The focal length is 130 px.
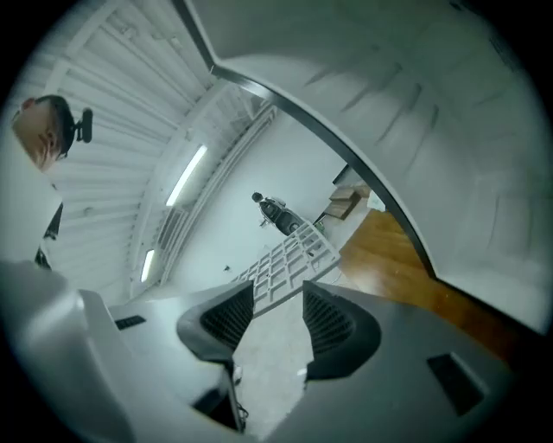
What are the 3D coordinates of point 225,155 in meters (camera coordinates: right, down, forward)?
(-1.293, -1.662, 2.983)

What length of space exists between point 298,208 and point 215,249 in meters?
2.602

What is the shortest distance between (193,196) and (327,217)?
3.466 meters

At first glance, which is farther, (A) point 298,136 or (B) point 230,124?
(A) point 298,136

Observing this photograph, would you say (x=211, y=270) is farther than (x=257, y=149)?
Yes

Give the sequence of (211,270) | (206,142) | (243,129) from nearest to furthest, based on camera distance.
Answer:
(206,142) → (243,129) → (211,270)

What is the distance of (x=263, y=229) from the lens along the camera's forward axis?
337.4 cm

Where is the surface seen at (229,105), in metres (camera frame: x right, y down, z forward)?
(-0.871, -2.158, 1.882)

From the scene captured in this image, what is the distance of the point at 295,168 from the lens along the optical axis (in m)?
3.078

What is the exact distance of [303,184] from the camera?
3.133 metres

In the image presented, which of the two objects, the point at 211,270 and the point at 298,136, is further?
the point at 211,270

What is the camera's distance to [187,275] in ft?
12.438

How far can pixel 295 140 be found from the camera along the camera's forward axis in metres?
2.965

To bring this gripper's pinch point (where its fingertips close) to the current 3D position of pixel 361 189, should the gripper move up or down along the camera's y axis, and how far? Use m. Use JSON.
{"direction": "up", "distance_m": 0.553}

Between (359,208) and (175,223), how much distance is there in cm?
397.5

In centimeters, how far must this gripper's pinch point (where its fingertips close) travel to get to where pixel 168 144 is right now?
248.0

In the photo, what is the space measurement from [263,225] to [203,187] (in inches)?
77.16

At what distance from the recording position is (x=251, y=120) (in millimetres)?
2679

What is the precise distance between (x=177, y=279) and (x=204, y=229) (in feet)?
8.110

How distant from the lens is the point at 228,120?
2.163m

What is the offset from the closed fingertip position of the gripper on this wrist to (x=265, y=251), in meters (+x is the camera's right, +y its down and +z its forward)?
(-0.246, 0.678, 2.983)

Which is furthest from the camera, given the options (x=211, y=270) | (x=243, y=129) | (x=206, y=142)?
(x=211, y=270)

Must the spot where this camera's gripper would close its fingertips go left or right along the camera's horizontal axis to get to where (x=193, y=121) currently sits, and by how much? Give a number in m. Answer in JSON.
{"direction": "left", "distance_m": 1.182}

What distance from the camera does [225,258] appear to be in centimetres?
358.0

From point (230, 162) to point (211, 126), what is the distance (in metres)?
0.954

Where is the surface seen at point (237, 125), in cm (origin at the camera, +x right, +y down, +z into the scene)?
(-88.7, -218.2, 251.7)

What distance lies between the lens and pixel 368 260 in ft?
1.123
